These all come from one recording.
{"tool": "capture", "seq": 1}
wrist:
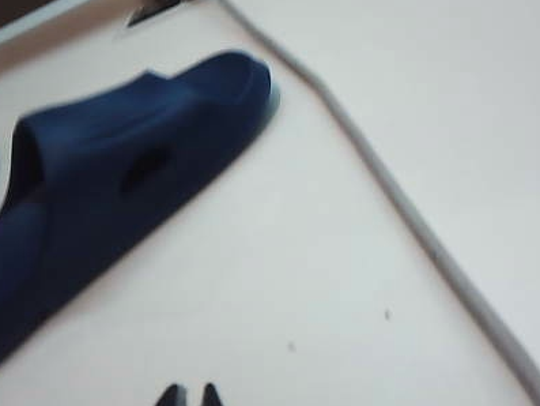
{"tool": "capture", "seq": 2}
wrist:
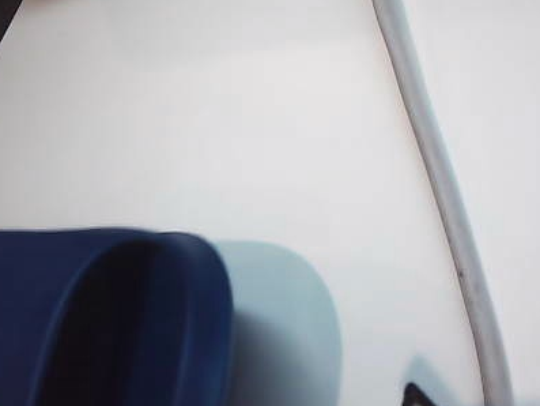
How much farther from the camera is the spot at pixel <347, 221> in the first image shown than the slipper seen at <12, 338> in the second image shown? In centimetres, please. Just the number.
7.6

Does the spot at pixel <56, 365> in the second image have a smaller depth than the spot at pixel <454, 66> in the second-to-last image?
yes

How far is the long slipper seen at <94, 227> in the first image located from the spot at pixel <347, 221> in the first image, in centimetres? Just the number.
14.4

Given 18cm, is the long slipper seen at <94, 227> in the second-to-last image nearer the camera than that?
no

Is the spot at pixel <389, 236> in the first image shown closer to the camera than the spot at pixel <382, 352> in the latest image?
no

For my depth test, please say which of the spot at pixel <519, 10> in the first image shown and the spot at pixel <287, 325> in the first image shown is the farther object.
spot at pixel <519, 10> in the first image shown

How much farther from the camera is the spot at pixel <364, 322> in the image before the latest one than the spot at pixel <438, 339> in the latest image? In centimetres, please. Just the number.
3.7

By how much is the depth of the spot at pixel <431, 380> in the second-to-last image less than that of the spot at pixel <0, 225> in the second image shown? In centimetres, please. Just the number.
31.0

